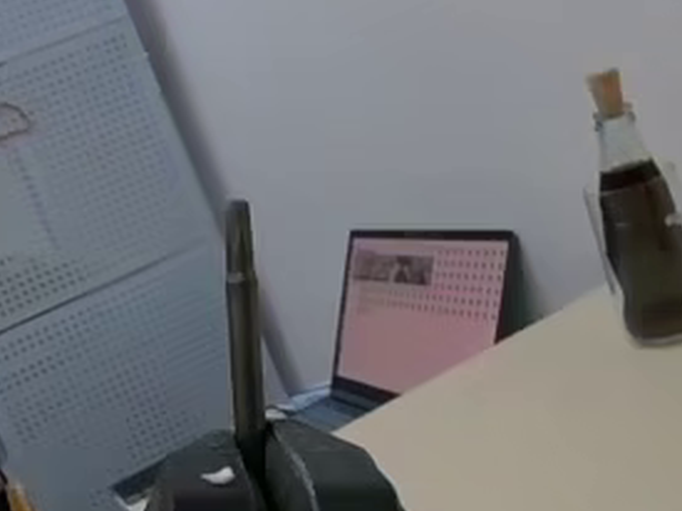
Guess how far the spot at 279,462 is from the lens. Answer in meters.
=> approx. 0.089m
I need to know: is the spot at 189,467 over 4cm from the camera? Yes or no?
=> yes
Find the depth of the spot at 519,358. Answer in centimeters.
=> approx. 84.6cm
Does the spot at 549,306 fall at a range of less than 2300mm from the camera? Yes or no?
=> yes
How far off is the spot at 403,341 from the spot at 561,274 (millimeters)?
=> approx. 236mm
